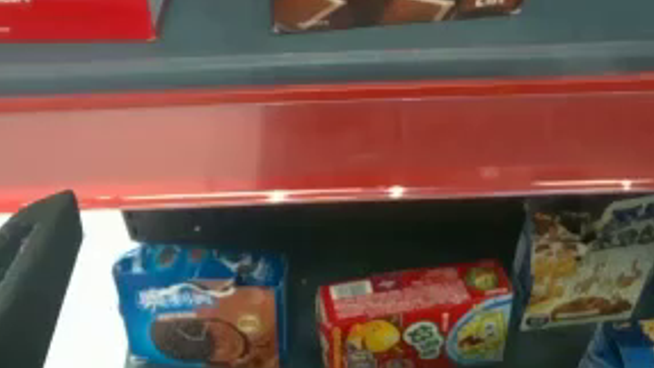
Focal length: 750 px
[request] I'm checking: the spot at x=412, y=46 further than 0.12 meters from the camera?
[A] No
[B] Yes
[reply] B
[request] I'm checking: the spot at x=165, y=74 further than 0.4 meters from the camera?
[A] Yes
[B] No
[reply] B
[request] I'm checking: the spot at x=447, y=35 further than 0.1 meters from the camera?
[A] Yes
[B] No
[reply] A
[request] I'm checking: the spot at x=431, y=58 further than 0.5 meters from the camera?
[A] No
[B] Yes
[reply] A
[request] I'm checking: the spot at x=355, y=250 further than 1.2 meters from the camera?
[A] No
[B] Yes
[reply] A
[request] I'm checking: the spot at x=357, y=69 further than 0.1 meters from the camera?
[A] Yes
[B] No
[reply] A
